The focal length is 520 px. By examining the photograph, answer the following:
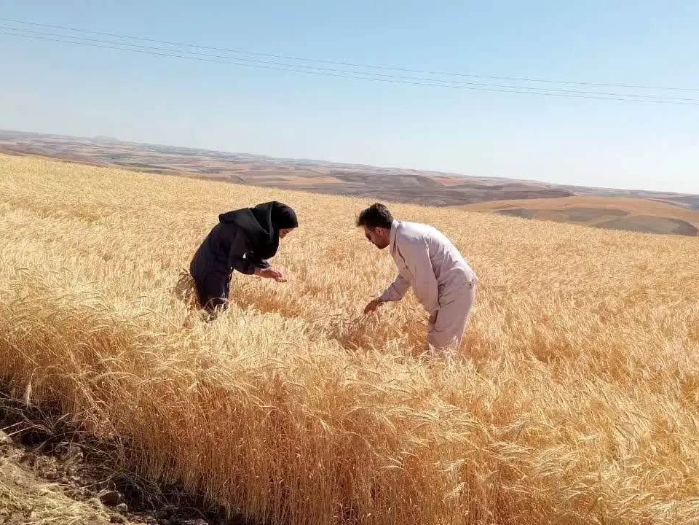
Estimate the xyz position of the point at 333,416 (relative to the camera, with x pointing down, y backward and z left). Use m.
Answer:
(0.71, -2.40, 0.07)

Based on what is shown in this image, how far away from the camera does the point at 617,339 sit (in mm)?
4392

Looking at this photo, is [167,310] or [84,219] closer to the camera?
[167,310]

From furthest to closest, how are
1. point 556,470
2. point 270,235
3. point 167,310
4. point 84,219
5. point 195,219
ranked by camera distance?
point 195,219 → point 84,219 → point 270,235 → point 167,310 → point 556,470

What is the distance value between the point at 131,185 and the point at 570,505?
24012 millimetres

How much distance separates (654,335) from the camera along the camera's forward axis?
4648mm

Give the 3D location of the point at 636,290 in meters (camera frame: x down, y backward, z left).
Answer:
(0.42, -7.75, -4.30)

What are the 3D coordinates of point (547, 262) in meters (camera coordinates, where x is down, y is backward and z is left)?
(0.01, -10.67, -4.08)

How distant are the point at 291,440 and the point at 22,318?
6.19 ft

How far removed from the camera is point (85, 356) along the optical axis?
307 centimetres

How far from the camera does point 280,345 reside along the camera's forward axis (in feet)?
9.38

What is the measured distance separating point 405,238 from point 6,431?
264cm

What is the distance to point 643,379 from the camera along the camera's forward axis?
3732 millimetres

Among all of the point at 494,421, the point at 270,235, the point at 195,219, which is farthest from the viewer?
the point at 195,219

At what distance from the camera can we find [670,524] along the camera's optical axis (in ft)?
5.45

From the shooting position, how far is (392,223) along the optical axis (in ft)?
12.5

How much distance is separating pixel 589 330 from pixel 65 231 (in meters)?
7.04

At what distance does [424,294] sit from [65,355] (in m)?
2.36

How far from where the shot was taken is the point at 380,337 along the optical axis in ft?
13.7

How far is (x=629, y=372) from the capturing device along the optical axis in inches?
154

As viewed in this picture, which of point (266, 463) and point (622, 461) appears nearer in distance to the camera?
point (622, 461)

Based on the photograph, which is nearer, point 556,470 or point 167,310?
point 556,470

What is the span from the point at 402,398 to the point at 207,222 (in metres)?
11.0
